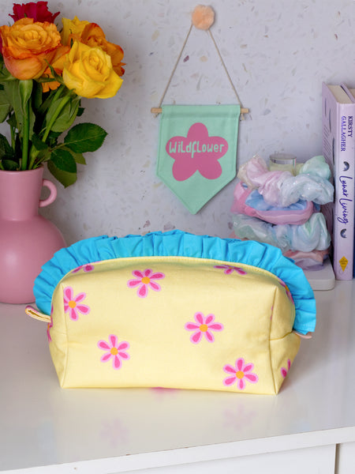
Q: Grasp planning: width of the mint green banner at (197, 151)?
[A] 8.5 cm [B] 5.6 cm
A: [A]
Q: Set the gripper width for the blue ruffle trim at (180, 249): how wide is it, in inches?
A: 0.8 in
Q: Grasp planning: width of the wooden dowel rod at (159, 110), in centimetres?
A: 0.5 cm
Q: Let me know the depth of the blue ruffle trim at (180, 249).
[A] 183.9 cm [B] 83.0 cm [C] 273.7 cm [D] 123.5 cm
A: [B]
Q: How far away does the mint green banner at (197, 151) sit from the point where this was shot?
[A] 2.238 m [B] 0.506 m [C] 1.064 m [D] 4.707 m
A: [C]
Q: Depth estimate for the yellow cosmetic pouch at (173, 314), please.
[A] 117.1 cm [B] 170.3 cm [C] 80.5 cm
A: [C]
